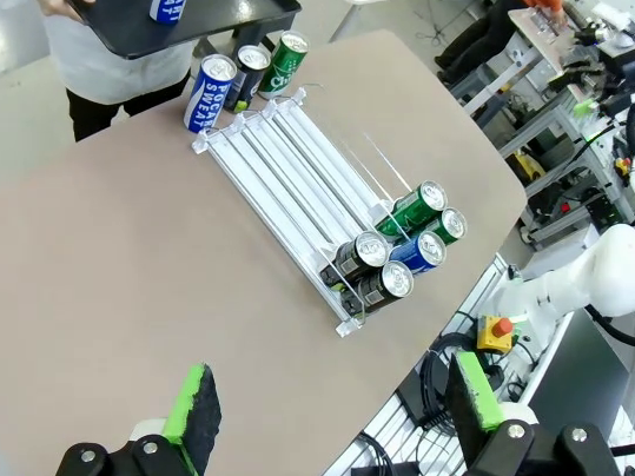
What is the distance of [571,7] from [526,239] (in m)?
2.079

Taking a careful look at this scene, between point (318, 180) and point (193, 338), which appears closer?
point (193, 338)

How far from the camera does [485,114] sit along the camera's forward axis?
248.6 centimetres

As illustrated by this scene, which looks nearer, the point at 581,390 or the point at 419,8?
the point at 581,390

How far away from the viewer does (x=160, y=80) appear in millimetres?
909

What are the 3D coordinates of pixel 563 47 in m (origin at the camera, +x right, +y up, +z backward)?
(1.357, 1.046, -1.908)

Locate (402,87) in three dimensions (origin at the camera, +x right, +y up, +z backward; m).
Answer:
(0.203, 0.356, -0.959)

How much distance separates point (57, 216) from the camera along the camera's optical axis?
1.660 feet

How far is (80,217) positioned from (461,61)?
101.17 inches

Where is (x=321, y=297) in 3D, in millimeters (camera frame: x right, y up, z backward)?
(6, -90, -645)

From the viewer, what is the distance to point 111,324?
1.611 feet

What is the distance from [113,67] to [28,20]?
4.634 feet

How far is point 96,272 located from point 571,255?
89.02 inches

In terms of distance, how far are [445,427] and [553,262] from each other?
173.2 centimetres

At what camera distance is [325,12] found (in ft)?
8.236

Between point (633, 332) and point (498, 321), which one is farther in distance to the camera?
point (633, 332)

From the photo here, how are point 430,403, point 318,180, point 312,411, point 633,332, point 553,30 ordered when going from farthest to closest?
point 633,332, point 553,30, point 430,403, point 318,180, point 312,411

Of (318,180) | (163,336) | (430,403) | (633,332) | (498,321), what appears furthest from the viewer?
(633,332)

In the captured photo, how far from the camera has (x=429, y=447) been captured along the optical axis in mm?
786

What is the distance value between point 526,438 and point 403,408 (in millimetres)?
775

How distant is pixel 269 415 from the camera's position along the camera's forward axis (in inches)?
21.22

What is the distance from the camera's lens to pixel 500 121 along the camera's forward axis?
110.81 inches

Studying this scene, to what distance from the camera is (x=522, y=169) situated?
2426mm
